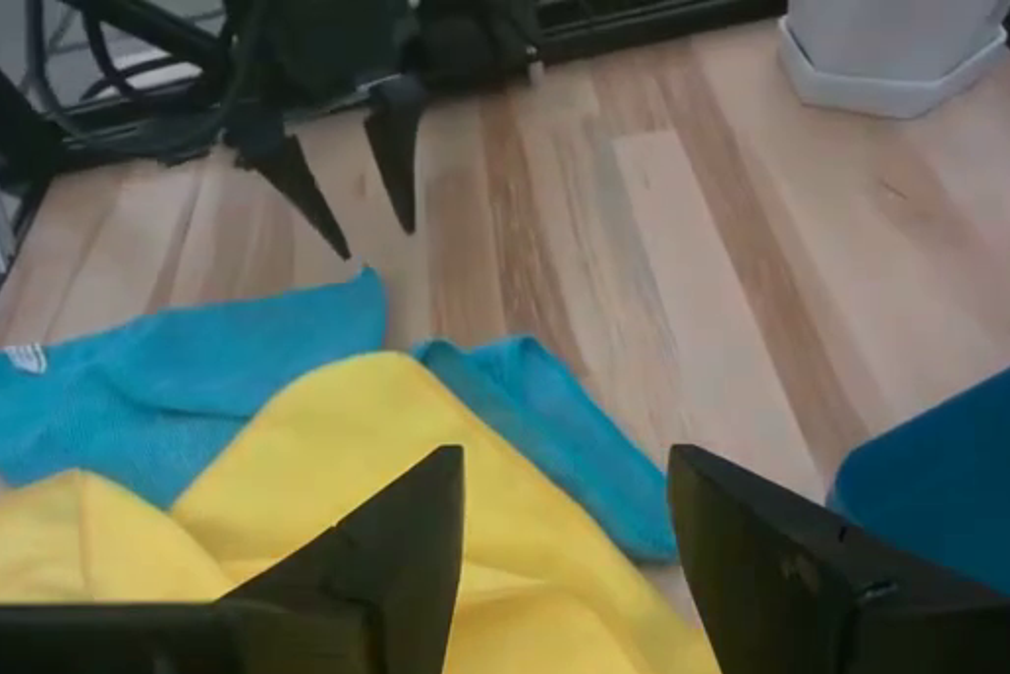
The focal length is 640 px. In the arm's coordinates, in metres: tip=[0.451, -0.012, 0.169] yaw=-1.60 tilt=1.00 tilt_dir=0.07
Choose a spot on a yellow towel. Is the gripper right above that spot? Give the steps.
Yellow towel: pixel (570, 637)
Spot straight below the gripper: (596, 661)
Offset right in the picture: about -0.009 m
Offset up in the picture: about 0.009 m
Picture right, in the arm's axes = (cos(yaw), sin(yaw)) = (cos(-1.60), sin(-1.60)) = (-0.029, -1.000)
Picture up, in the arm's axes = (-sin(yaw), cos(yaw)) = (1.000, -0.029)
Move = offset right * picture right + offset up * picture up = -0.009 * (-0.029, -1.000) + 0.009 * (1.000, -0.029) = (0.009, 0.009) m
Target = tip + move = (0.451, -0.012) + (0.009, 0.009) = (0.460, -0.003) m
Length of the move = sqrt(0.009^2 + 0.009^2) = 0.013 m
Lined up (within 0.02 m)? 0.013 < 0.02, so yes
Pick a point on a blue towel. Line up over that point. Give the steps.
Blue towel: pixel (146, 393)
Spot straight below the gripper: (596, 661)
Offset right in the picture: about -0.243 m
Offset up in the picture: about 0.146 m
Picture right, in the arm's axes = (cos(yaw), sin(yaw)) = (cos(-1.60), sin(-1.60)) = (-0.029, -1.000)
Picture up, in the arm's axes = (-sin(yaw), cos(yaw)) = (1.000, -0.029)
Move = offset right * picture right + offset up * picture up = -0.243 * (-0.029, -1.000) + 0.146 * (1.000, -0.029) = (0.153, 0.239) m
Target = tip + move = (0.451, -0.012) + (0.153, 0.239) = (0.604, 0.227) m
Length of the move = sqrt(0.153^2 + 0.239^2) = 0.284 m
Lined up to begin with (within 0.02 m)? 0.284 >= 0.02, so no
